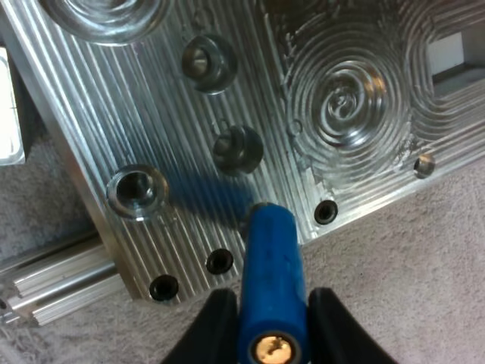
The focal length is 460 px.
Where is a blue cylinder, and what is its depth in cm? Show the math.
Pixel: (273, 296)
Edge pixels: (242, 284), (304, 284)
Apparent span = 304 − 242 = 62 px
Real span ≈ 1.5 cm
Depth = focal length × real span ÷ apparent span = 460 × 1.5 ÷ 62 = 11.1 cm
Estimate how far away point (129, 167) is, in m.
0.149
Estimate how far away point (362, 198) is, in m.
0.186
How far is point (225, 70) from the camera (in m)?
0.151
